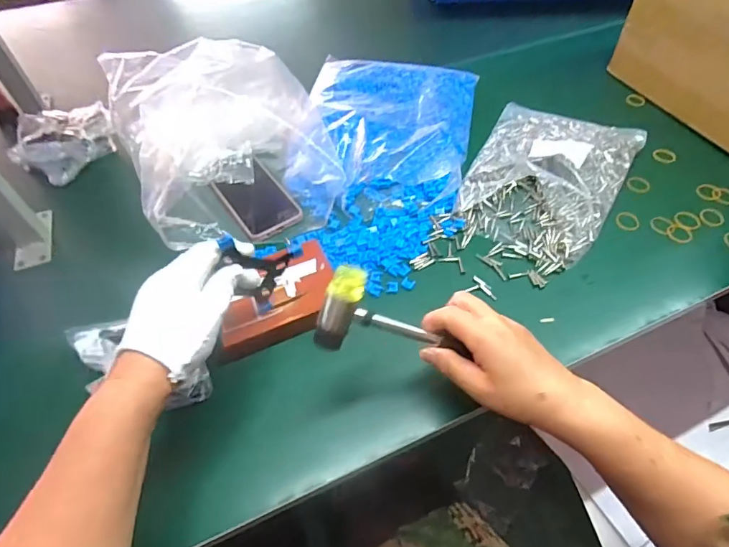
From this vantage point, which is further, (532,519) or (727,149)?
(532,519)

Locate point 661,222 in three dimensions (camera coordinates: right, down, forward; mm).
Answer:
(412, -71, 595)

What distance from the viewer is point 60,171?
699 mm

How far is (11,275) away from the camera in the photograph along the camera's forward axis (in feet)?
1.965

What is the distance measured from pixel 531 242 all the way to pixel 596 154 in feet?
0.611

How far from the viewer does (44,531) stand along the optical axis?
11.43 inches

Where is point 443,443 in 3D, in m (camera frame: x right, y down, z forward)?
(0.205, 0.432, 1.137)

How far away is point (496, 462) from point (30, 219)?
107.7 centimetres

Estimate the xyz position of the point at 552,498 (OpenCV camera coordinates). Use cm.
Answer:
(46.9, 55.9, 108.9)

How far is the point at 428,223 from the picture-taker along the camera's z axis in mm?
607

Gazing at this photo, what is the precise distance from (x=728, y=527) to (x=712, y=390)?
2.389 feet

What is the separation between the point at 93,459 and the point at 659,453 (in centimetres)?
41.0

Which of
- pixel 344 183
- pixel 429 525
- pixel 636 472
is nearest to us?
pixel 636 472

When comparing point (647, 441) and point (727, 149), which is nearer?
point (647, 441)

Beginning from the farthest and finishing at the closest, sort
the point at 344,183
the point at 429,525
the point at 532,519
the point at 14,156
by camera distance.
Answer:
the point at 532,519, the point at 14,156, the point at 344,183, the point at 429,525

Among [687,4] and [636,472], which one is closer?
[636,472]

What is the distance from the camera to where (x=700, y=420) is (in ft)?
2.772

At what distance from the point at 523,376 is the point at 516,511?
3.054 ft

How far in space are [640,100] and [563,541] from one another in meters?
0.997

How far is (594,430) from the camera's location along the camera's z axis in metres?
0.344

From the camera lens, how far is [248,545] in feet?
1.944

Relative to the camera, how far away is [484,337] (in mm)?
374

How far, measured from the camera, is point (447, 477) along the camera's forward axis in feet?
3.645
